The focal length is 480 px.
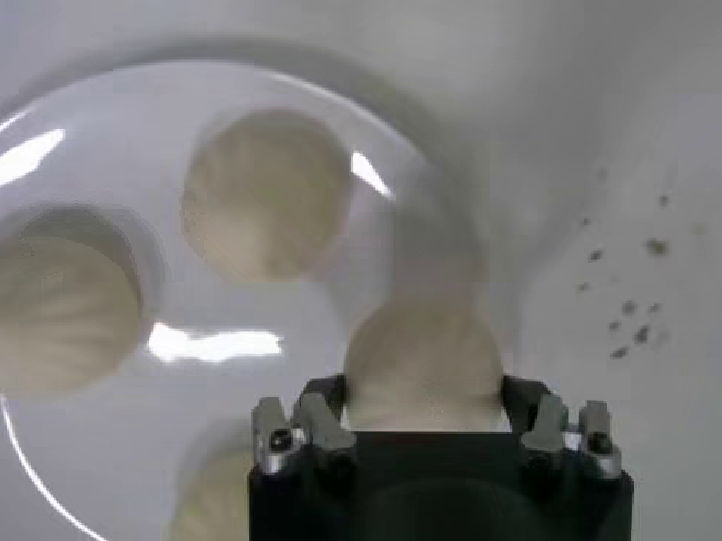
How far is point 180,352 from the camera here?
29.6 cm

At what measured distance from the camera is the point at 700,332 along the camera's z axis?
0.315 meters

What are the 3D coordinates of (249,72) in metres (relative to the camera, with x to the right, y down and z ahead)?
(-0.061, -0.109, 0.271)

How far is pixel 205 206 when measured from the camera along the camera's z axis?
0.283m

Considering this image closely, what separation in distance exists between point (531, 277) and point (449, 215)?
7.0 cm

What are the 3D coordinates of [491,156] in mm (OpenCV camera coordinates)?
(83, -72, 298)

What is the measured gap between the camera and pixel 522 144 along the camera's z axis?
0.298 metres

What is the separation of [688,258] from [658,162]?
0.226 ft

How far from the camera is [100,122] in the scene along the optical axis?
266 mm

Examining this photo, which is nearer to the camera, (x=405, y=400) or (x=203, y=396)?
(x=405, y=400)

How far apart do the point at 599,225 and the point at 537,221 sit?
0.141ft

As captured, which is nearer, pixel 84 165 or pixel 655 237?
pixel 84 165

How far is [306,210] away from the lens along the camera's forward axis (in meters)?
0.287

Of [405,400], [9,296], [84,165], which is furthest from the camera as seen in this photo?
[84,165]

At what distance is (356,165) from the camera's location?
0.908 feet

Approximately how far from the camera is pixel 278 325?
0.298m

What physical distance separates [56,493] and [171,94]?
0.241 m

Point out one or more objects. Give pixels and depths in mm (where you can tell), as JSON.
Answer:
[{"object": "bun", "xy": [422, 365]}, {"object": "plate", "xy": [100, 146], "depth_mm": 271}]
